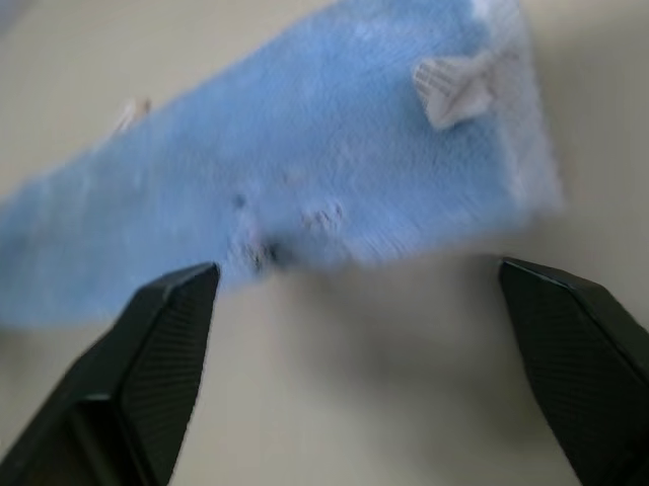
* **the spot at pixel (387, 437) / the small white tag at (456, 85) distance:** 3.5in
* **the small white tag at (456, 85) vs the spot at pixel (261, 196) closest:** the small white tag at (456, 85)
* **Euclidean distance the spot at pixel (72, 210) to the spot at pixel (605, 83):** 10.3in
